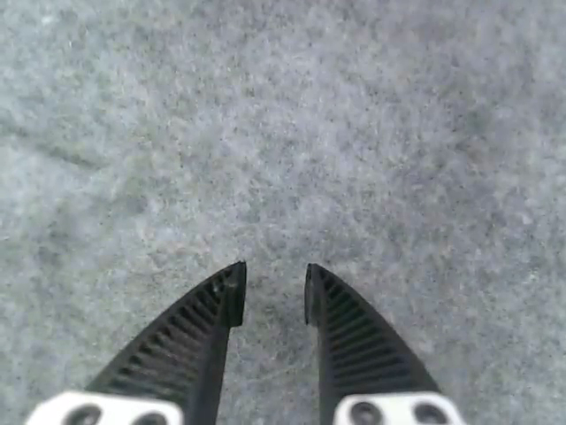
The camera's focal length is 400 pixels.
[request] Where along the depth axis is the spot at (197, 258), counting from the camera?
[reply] Approx. 5.6 in.
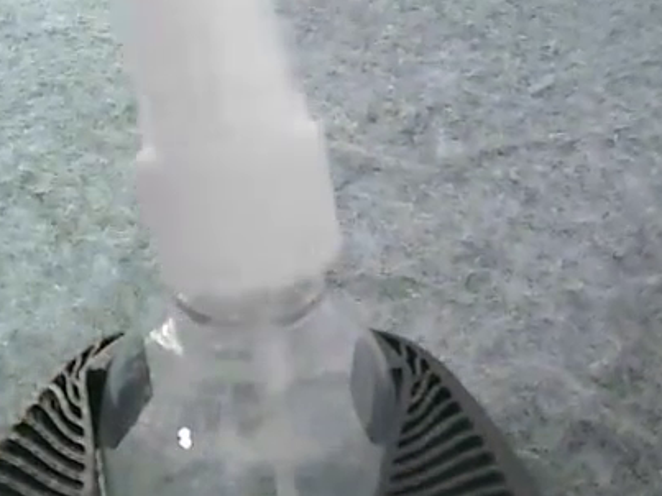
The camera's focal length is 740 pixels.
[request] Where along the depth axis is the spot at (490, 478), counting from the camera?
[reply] Approx. 3.7 in.
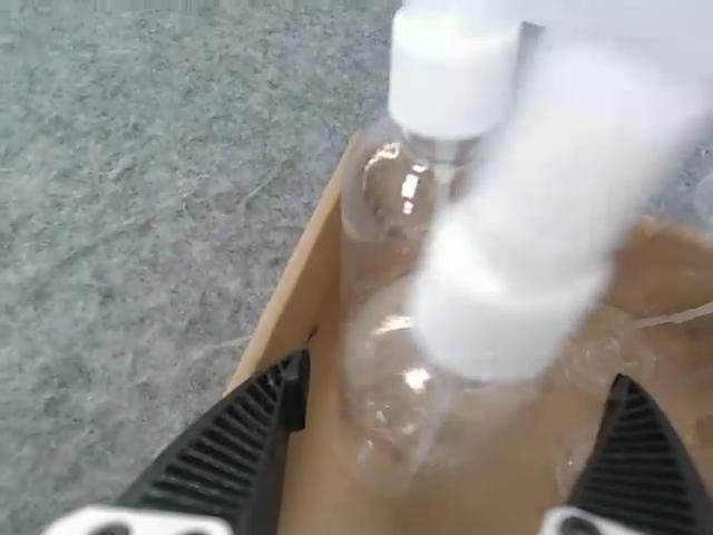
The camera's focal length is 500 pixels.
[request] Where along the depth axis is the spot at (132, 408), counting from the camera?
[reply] Approx. 7.2 in.
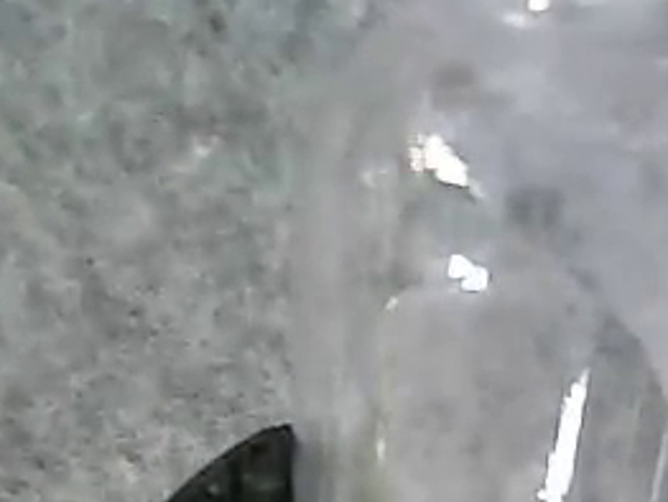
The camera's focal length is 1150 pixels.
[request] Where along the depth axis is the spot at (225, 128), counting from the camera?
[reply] Approx. 5.5 in.
